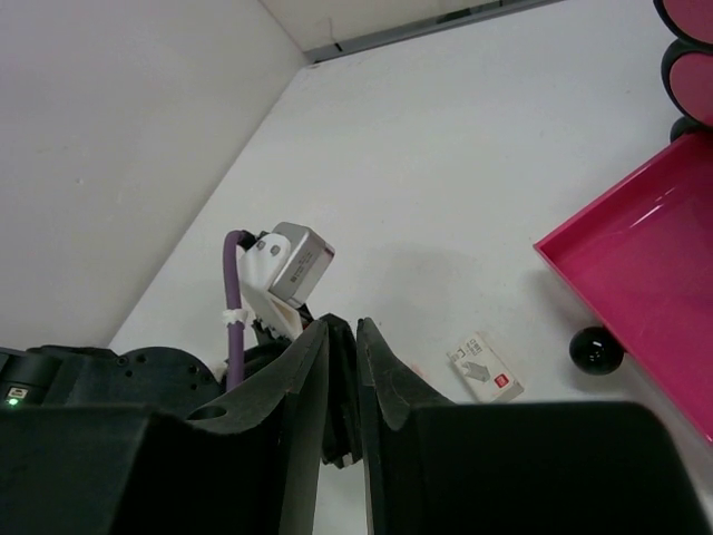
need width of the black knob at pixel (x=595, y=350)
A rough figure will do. 1 inch
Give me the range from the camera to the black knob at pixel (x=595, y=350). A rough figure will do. 10 inches
